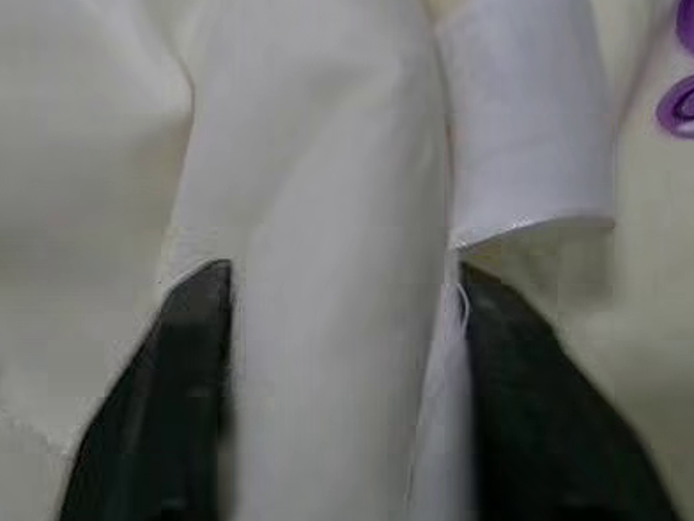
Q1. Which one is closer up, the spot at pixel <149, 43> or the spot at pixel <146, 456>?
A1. The spot at pixel <146, 456>

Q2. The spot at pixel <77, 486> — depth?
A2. 69 mm

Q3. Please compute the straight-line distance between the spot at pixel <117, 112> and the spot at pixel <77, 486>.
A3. 78 mm

